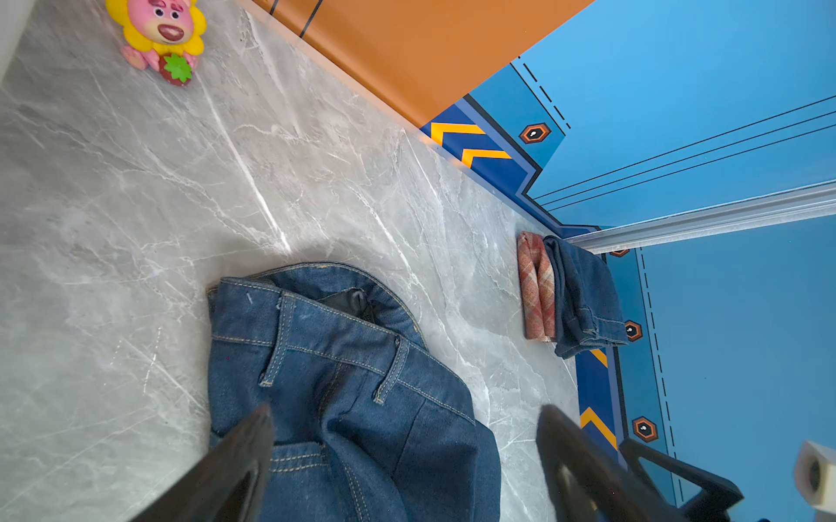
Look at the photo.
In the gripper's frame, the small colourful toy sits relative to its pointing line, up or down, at 5 inches up.
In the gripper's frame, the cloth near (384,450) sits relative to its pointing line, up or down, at 7 inches down.
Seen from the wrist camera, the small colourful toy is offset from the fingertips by 7 inches left.
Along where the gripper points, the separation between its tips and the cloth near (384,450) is 4 inches.
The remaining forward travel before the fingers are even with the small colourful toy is 7 inches.
